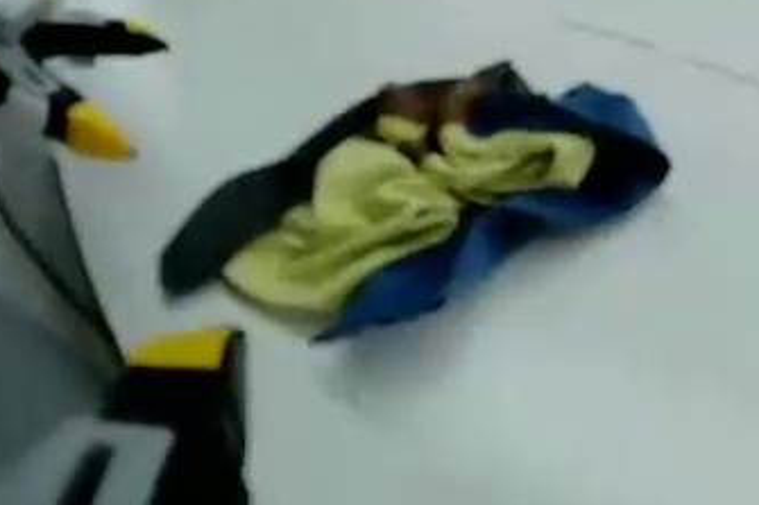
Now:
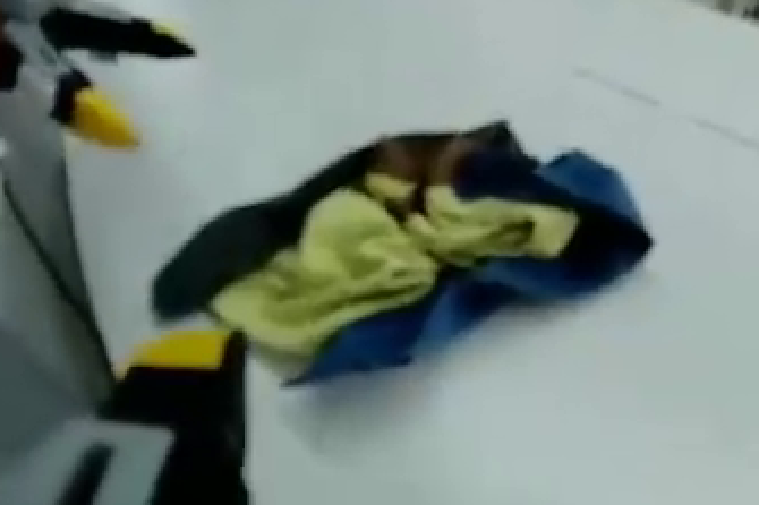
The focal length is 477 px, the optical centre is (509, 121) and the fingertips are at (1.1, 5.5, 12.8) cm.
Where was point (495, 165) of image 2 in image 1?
[506, 102]
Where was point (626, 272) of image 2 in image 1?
[646, 199]
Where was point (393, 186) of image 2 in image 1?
[405, 128]
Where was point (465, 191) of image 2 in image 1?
[479, 128]
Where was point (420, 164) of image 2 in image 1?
[430, 105]
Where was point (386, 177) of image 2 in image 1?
[398, 119]
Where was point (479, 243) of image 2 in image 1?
[499, 178]
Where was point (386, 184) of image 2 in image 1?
[398, 126]
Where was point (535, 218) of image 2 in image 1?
[556, 146]
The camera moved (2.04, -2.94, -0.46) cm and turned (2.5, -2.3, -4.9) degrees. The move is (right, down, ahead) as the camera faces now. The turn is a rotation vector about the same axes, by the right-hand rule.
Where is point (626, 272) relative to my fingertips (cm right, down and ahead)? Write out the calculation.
Same point in image 1: (646, 199)
Lens distortion: too large to triangulate
Depth ≈ 31.1 cm
Right of the camera ≈ 8.0 cm
Down from the camera ≈ 10.5 cm
Offset = (right, down, depth) - fingertips = (8.0, 10.5, 31.1) - (1.1, 5.5, 12.8) = (6.9, 5.0, 18.3) cm
Between the fingers? no
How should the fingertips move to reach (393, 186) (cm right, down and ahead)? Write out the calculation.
Same point in image 1: (405, 128)
Lens distortion: small
With the camera's turn undone = (405, 128) rotated by (-2.5, 2.3, 4.9) degrees = (424, 141)
Disparity in y = 141 - 186 = -45 px
Pixels from centre = 141 - 121 = 20 px
Depth = (focal length * move down - pixels from centre * move ahead) / disparity = (477 * (-2.94) - 20 * (-0.46)) / (-45) = (-1402.38 - (-9.2)) / (-45) = -1393.18 / (-45) = 31.0 cm
Right of the camera ≈ -7.8 cm
Down from the camera ≈ 4.4 cm
Offset = (right, down, depth) - fingertips = (-7.8, 4.4, 31.0) - (1.1, 5.5, 12.8) = (-8.9, -1.1, 18.2) cm
Between the fingers? no
